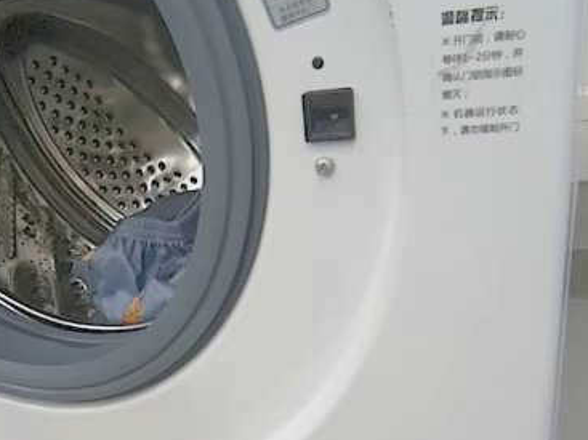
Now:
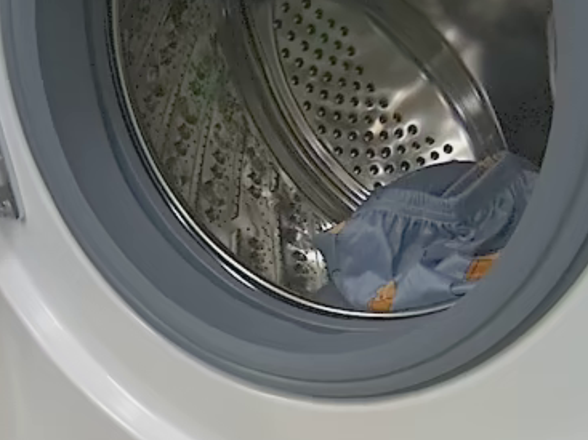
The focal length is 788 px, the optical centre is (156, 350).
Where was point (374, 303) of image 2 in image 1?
[126, 317]
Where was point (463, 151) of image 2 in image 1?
[206, 179]
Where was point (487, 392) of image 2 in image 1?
[205, 377]
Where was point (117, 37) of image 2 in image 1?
out of view
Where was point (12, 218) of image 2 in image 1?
out of view
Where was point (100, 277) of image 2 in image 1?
out of view
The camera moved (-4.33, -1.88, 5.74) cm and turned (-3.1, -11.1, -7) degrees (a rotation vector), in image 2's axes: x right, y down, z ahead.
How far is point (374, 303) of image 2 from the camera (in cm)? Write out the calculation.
In image 1: (126, 317)
Lens distortion: small
Without the rotation = (126, 317) rotated by (3.1, 11.1, 7) degrees = (287, 279)
Disparity in x = 287 - 374 = -87 px
Pixels from centre = 287 - 156 = 131 px
Depth = (focal length * move right - pixels from centre * move ahead) / disparity = (788 * (-4.33) - 131 * 5.74) / (-87) = (-3412.04 - 751.94) / (-87) = -4163.98 / (-87) = 47.9 cm
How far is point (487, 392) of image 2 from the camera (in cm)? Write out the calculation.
In image 1: (205, 377)
Lens distortion: small
Without the rotation = (205, 377) rotated by (3.1, 11.1, 7) degrees = (360, 350)
Disparity in x = 360 - 487 = -127 px
Pixels from centre = 360 - 156 = 204 px
Depth = (focal length * move right - pixels from centre * move ahead) / disparity = (788 * (-4.33) - 204 * 5.74) / (-127) = (-3412.04 - 1170.96) / (-127) = -4583 / (-127) = 36.1 cm
